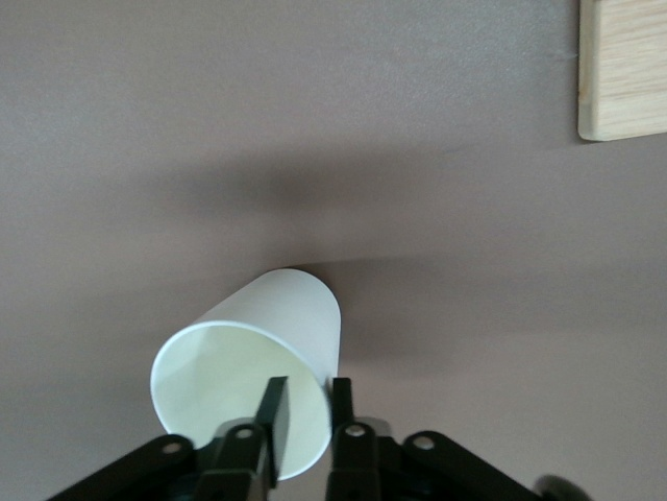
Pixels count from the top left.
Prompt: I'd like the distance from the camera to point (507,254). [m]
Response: 0.211 meters

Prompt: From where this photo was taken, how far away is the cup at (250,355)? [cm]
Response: 21.1 centimeters

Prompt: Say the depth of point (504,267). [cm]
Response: 21.3 centimeters

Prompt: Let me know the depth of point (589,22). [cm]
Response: 16.7 centimeters

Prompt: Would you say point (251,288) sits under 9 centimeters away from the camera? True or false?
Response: false

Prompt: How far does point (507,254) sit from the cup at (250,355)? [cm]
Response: 14.5 centimeters

